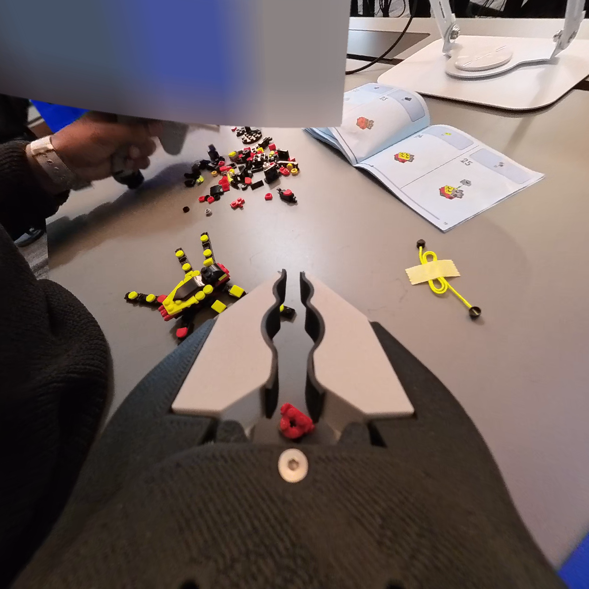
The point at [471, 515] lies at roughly 43 millimetres from the camera.
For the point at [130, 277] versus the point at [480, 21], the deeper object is the point at [480, 21].
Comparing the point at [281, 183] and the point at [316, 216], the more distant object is the point at [281, 183].
